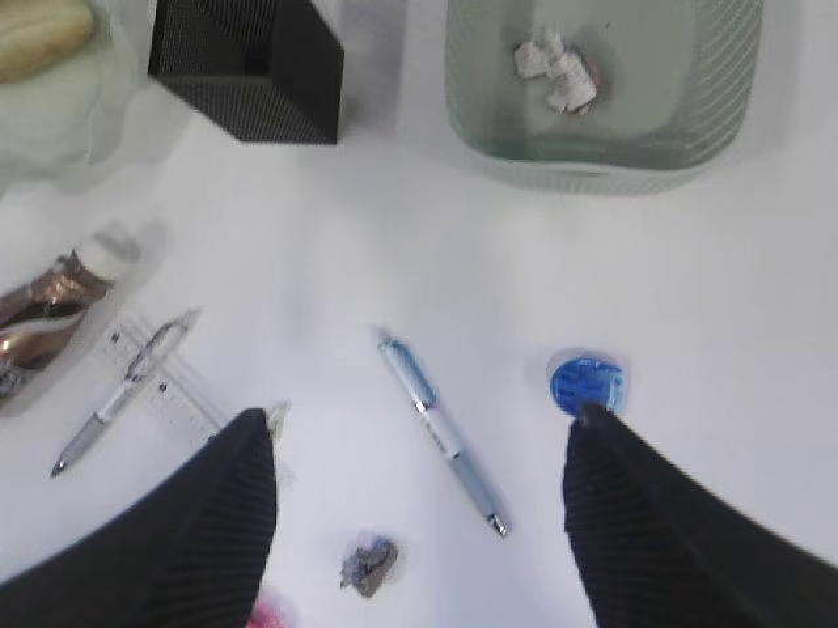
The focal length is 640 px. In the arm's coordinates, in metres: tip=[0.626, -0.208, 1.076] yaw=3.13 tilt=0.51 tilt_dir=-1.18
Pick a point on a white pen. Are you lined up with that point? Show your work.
White pen: at (397, 353)
Spot straight below the gripper: (503, 348)
Gap right in the picture ~ -0.066 m
Gap up in the picture ~ -0.003 m
Picture right, in the arm's axes = (cos(yaw), sin(yaw)) = (cos(3.13), sin(3.13)) = (-1.000, 0.012)
Picture up, in the arm's axes = (-sin(yaw), cos(yaw)) = (-0.012, -1.000)
Move = gap right * picture right + gap up * picture up = -0.066 * (-1.000, 0.012) + (-0.003) * (-0.012, -1.000) = (0.066, 0.002) m
Goal = tip + move = (0.626, -0.208) + (0.066, 0.002) = (0.692, -0.206) m
Distance to move = sqrt(0.066**2 + 0.002**2) = 0.066 m
Lined up (within 0.02 m)? 0.066 >= 0.02, so no
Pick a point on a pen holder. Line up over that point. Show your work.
Pen holder: at (266, 81)
Spot straight below the gripper: (503, 348)
Gap right in the picture ~ -0.117 m
Gap up in the picture ~ 0.145 m
Picture right, in the arm's axes = (cos(yaw), sin(yaw)) = (cos(3.13), sin(3.13)) = (-1.000, 0.012)
Picture up, in the arm's axes = (-sin(yaw), cos(yaw)) = (-0.012, -1.000)
Move = gap right * picture right + gap up * picture up = -0.117 * (-1.000, 0.012) + 0.145 * (-0.012, -1.000) = (0.115, -0.146) m
Goal = tip + move = (0.626, -0.208) + (0.115, -0.146) = (0.741, -0.354) m
Distance to move = sqrt(0.115**2 + (-0.146)**2) = 0.186 m
Lined up to begin with (within 0.02 m)? 0.186 >= 0.02, so no
